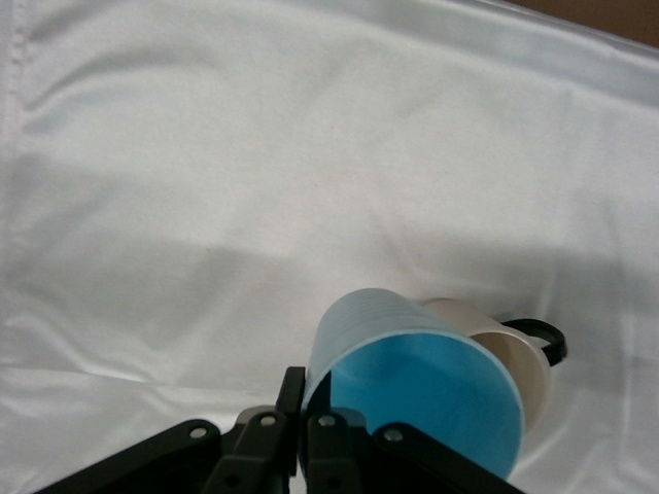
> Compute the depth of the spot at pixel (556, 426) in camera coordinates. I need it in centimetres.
Depth: 37.3 centimetres.
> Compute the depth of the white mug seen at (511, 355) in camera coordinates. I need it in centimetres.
Depth: 29.4 centimetres.
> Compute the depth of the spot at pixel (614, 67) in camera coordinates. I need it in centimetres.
Depth: 32.5 centimetres.
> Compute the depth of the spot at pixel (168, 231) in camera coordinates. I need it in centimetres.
Depth: 31.7 centimetres.
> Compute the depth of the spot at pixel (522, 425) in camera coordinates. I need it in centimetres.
Depth: 13.8 centimetres.
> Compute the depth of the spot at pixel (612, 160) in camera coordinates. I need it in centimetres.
Depth: 33.8 centimetres.
